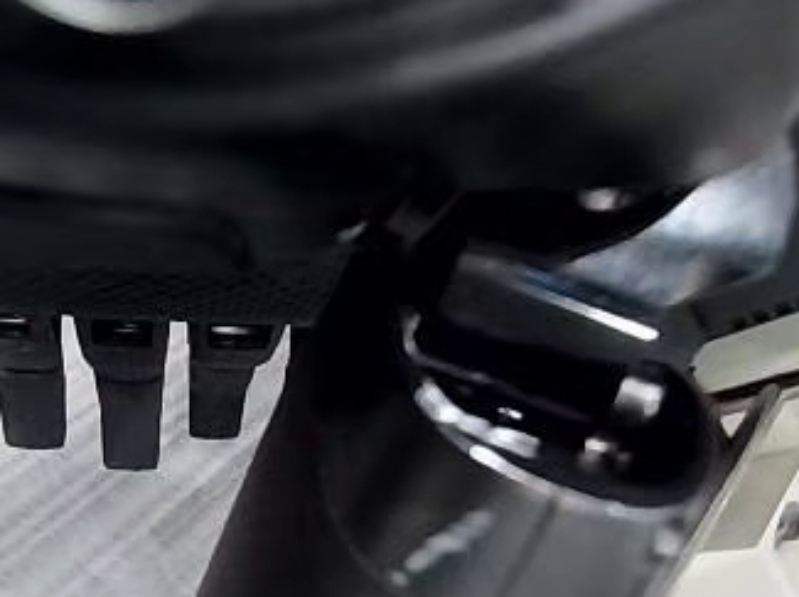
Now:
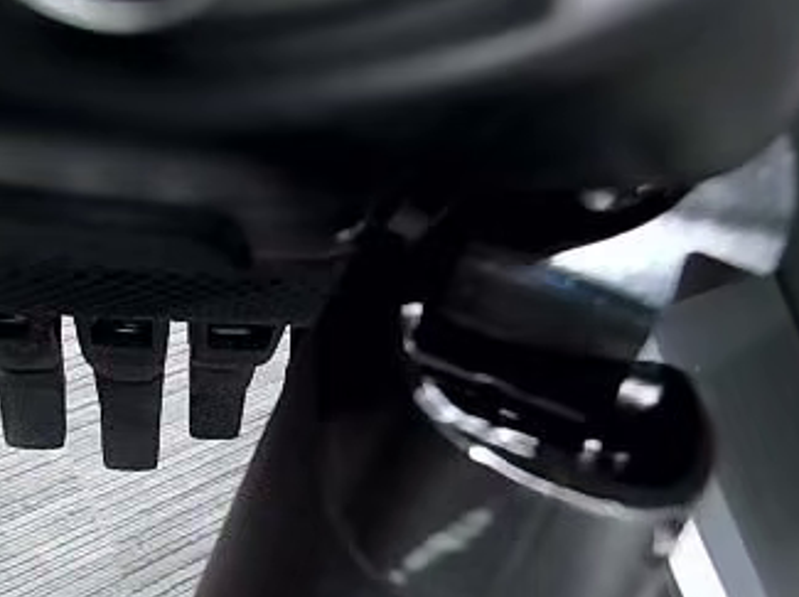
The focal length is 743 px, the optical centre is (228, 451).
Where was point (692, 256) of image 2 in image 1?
on the gripper
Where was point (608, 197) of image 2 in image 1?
on the gripper
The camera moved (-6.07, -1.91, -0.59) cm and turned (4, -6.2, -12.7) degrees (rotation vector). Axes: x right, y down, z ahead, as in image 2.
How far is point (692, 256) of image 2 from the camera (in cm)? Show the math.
Same point in image 1: it moves with the camera, so can't triangulate
Depth by eye ~ 6.6 cm
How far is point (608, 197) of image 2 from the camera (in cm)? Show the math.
Same point in image 1: it moves with the camera, so can't triangulate
Depth by eye ~ 6.2 cm
